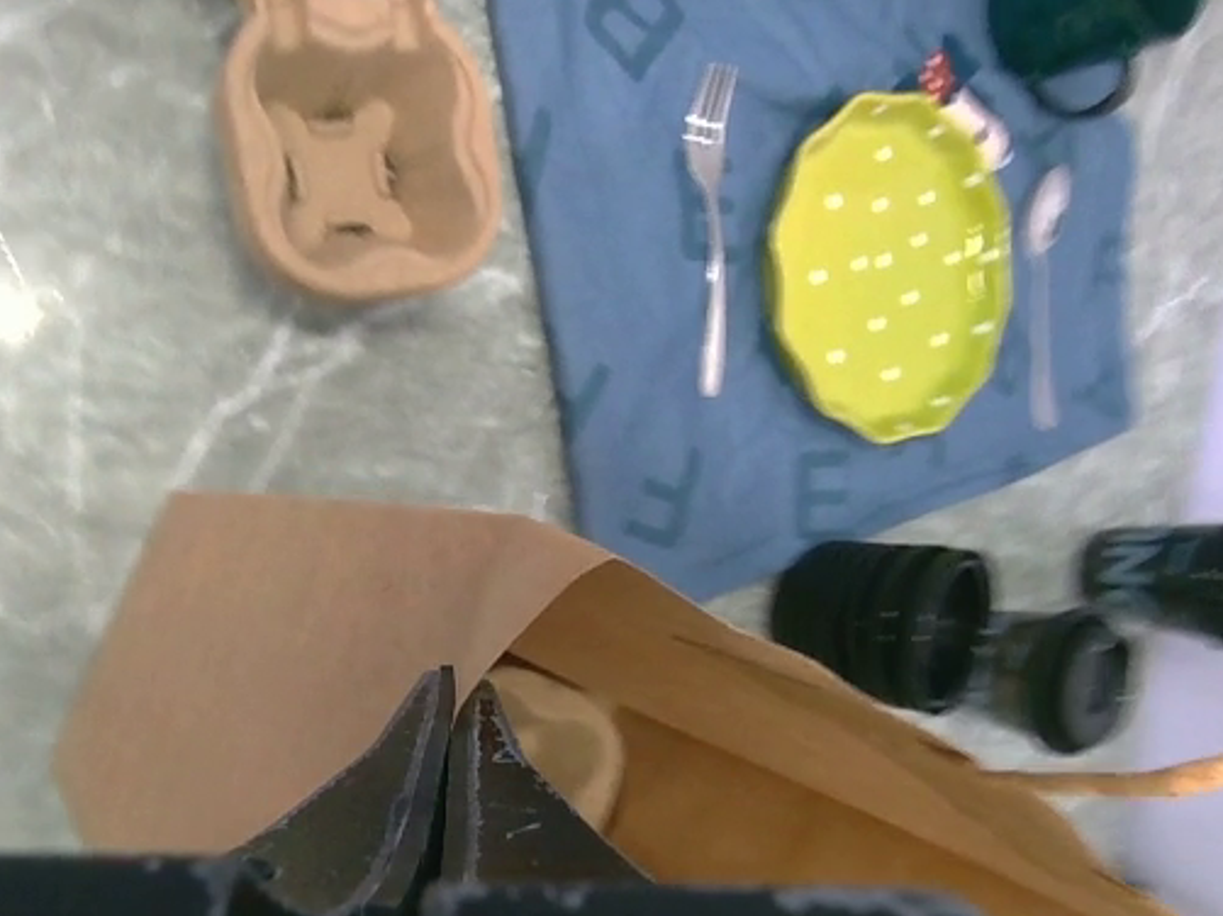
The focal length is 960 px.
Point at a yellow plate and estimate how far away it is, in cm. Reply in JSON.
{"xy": [895, 218], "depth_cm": 55.8}
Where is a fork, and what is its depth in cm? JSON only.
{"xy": [710, 108], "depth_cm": 49.1}
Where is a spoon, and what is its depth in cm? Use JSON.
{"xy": [1051, 196], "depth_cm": 62.0}
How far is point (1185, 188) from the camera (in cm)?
71.4
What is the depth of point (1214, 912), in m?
0.750
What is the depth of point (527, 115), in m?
0.441
